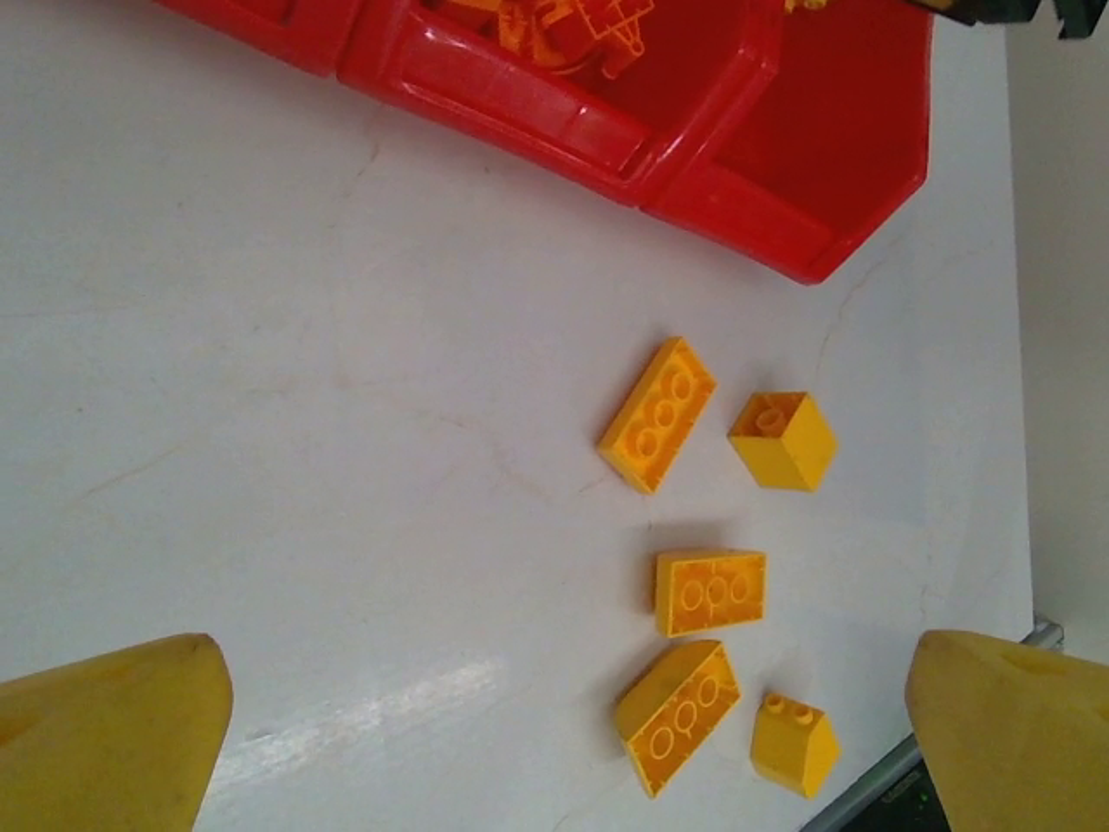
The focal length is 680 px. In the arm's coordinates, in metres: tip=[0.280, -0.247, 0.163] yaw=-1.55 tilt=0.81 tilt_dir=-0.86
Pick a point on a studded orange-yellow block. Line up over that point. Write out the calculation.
Studded orange-yellow block: at (642, 442)
Going straight down, the gripper lands at: (267, 546)
Error right in the picture: about 0.152 m
Error up in the picture: about 0.029 m
Picture right, in the arm's axes = (cos(yaw), sin(yaw)) = (cos(-1.55), sin(-1.55)) = (0.021, -1.000)
Picture up, in the arm's axes = (-sin(yaw), cos(yaw)) = (1.000, 0.021)
Move = error right * picture right + error up * picture up = 0.152 * (0.021, -1.000) + 0.029 * (1.000, 0.021) = (0.032, -0.151) m
Target = tip + move = (0.280, -0.247) + (0.032, -0.151) = (0.312, -0.398) m
Length of the move = sqrt(0.032^2 + (-0.151)^2) = 0.154 m
Lined up to begin with (within 0.02 m)? 0.154 >= 0.02, so no
